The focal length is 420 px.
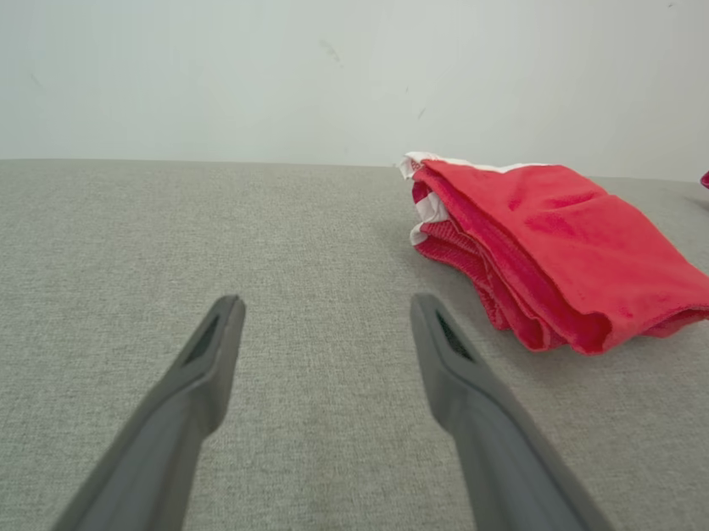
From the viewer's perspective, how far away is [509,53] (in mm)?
654

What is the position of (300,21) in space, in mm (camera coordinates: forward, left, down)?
(562, 75, -341)

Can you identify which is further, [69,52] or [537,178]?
[69,52]

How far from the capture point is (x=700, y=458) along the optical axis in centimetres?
20.2

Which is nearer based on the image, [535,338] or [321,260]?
[535,338]

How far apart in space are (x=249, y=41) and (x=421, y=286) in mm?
484

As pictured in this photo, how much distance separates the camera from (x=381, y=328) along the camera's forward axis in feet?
0.74

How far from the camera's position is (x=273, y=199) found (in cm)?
33.2

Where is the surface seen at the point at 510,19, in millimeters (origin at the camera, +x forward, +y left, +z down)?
(623, -232, -367)

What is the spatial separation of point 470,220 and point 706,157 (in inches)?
35.71

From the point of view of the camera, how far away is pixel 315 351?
8.20 inches

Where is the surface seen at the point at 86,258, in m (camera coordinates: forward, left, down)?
(0.242, 0.165, -0.004)

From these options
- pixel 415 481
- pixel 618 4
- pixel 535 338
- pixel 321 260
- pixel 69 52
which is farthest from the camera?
pixel 618 4

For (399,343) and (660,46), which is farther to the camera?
(660,46)

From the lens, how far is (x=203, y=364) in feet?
0.26

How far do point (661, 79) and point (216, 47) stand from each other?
742 millimetres

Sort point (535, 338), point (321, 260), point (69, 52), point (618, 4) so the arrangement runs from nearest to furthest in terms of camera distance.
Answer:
point (535, 338), point (321, 260), point (69, 52), point (618, 4)

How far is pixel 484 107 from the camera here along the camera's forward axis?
2.295 feet

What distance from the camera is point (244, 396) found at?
184 mm

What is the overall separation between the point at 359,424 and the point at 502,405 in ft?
0.40

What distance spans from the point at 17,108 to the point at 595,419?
29.85 inches

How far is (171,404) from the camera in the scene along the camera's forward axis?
71 mm

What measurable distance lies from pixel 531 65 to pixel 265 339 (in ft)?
2.19
